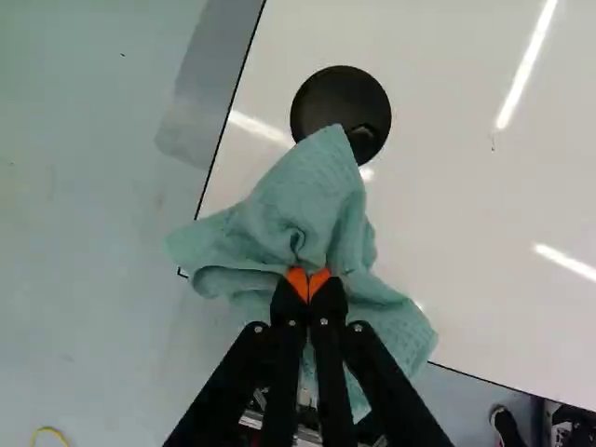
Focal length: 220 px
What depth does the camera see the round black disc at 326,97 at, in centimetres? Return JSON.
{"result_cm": 19.8}

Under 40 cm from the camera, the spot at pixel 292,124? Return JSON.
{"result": true}

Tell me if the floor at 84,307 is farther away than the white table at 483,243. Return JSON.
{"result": true}

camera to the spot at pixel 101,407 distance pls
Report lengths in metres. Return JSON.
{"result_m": 1.077}

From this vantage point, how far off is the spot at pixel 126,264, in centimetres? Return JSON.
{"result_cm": 100.5}

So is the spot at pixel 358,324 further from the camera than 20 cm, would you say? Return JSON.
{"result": false}

